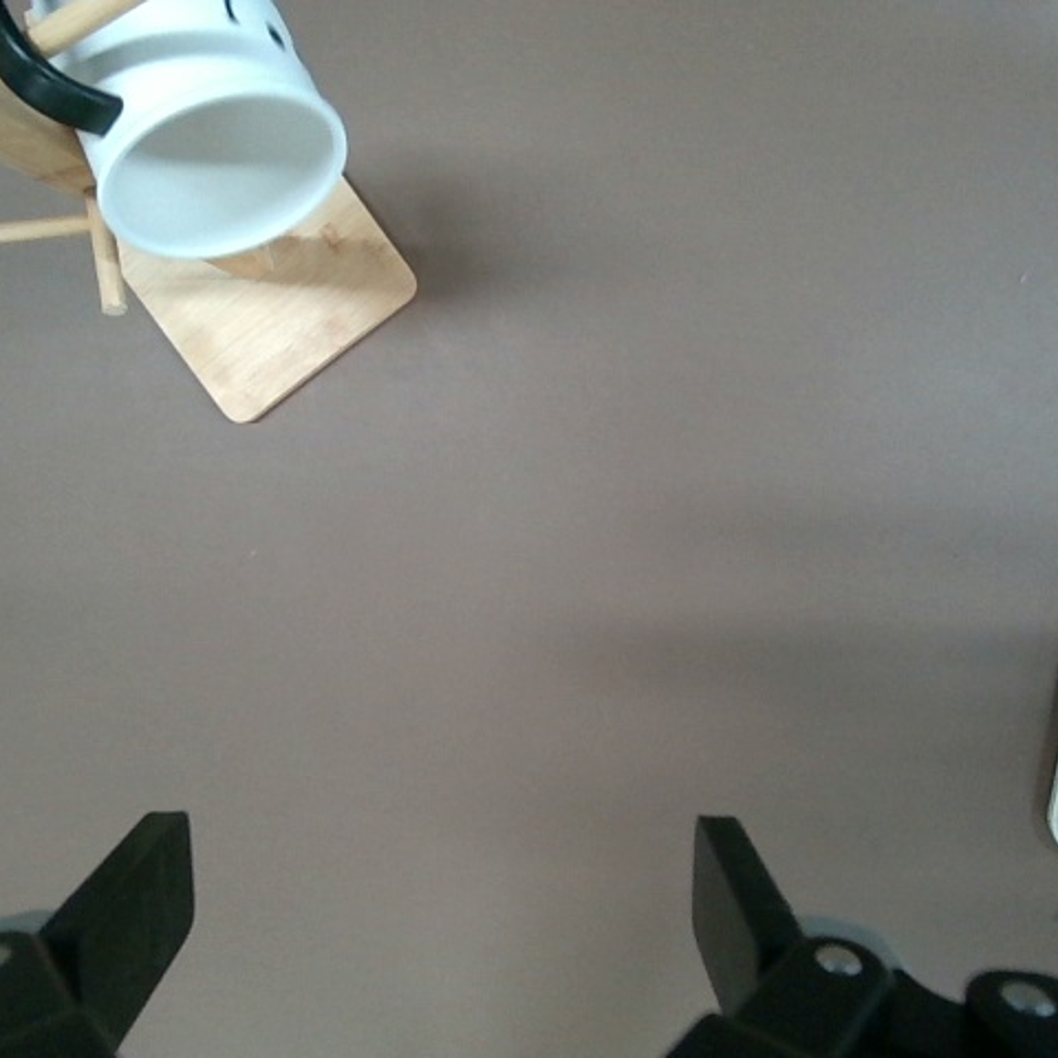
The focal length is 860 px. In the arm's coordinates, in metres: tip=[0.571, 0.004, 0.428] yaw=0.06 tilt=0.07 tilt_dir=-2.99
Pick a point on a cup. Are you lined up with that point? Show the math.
Cup: at (212, 137)
Where the gripper would land: (524, 568)
Gap right in the image ≈ -0.094 m
Gap up in the image ≈ 0.189 m
Image right, in the arm's axes = (cos(yaw), sin(yaw)) = (cos(0.06), sin(0.06)) = (0.998, 0.060)
Image up, in the arm's axes = (-sin(yaw), cos(yaw)) = (-0.060, 0.998)
Move = gap right × image right + gap up × image up = -0.094 × (0.998, 0.060) + 0.189 × (-0.060, 0.998) = (-0.105, 0.183) m
Goal = tip + move = (0.571, 0.004) + (-0.105, 0.183) = (0.466, 0.187) m
Length of the move = √((-0.105)² + 0.183²) = 0.211 m
Lined up (within 0.02 m)? 0.211 ≥ 0.02, so no
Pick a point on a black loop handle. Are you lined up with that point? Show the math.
Black loop handle: at (60, 98)
Where the gripper would land: (524, 568)
Gap right in the image ≈ -0.129 m
Gap up in the image ≈ 0.191 m
Image right, in the arm's axes = (cos(yaw), sin(yaw)) = (cos(0.06), sin(0.06)) = (0.998, 0.060)
Image up, in the arm's axes = (-sin(yaw), cos(yaw)) = (-0.060, 0.998)
Move = gap right × image right + gap up × image up = -0.129 × (0.998, 0.060) + 0.191 × (-0.060, 0.998) = (-0.140, 0.183) m
Goal = tip + move = (0.571, 0.004) + (-0.140, 0.183) = (0.431, 0.187) m
Length of the move = √((-0.140)² + 0.183²) = 0.230 m
Lined up (within 0.02 m)? 0.230 ≥ 0.02, so no
